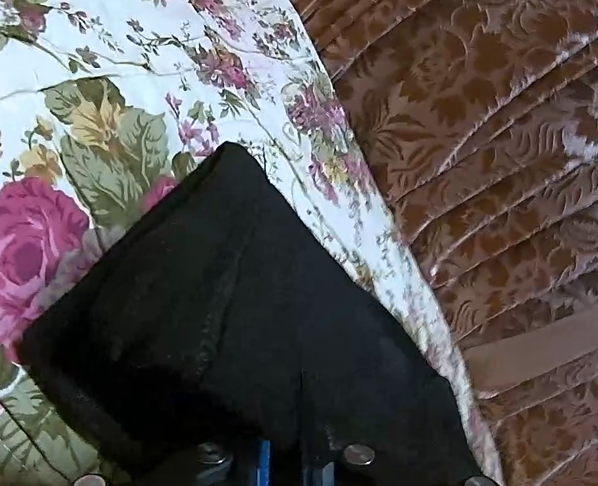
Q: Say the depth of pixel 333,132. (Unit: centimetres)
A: 52.1cm
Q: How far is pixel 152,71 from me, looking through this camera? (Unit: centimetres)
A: 22.7cm
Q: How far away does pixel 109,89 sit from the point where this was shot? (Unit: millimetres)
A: 177mm
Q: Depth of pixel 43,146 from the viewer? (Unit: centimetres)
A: 12.7cm
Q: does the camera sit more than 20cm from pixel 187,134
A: yes
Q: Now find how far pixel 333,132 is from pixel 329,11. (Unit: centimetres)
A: 20.6cm
